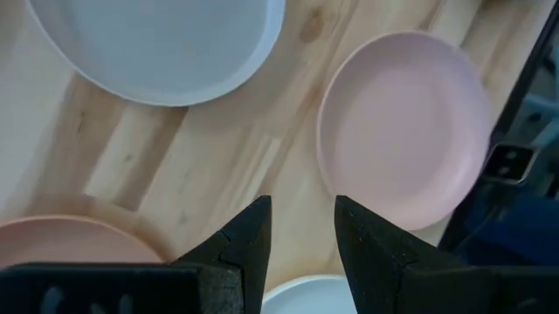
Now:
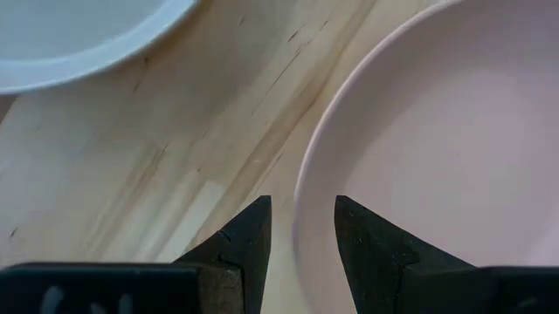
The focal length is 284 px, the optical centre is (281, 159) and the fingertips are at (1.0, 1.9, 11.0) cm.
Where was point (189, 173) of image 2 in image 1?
[264, 135]
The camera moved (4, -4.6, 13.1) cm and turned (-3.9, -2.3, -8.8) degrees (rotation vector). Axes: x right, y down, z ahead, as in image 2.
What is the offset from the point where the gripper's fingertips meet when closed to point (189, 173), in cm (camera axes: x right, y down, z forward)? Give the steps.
Match in image 1: (264, 135)
Lens distortion: small
Without the rotation = (264, 135) rotated by (3.9, 2.3, 8.8) degrees = (281, 114)
Parallax in x = 281 − 189 = 92 px
Pixels from centre = 281 − 281 = 0 px
Depth = (focal length × move right − pixels from centre × move ahead) ÷ parallax = (284 × 4 − 0 × 13.1) ÷ 92 = (1136 − 0) ÷ 92 = 1136 ÷ 92 = 12.3 cm
Right of the camera = (x − centre x) × depth ÷ focal length = (189 − 281) × 12.3 ÷ 284 = -4.0 cm
Down from the camera = (y − centre y) × depth ÷ focal length = (173 − 159) × 12.3 ÷ 284 = 0.6 cm
From the fingertips = (right, down, depth) − fingertips = (-4.0, 0.6, 12.3) − (1.0, 1.9, 11.0) = (-5.0, -1.3, 1.3) cm
Is that point where the fingertips would close? no
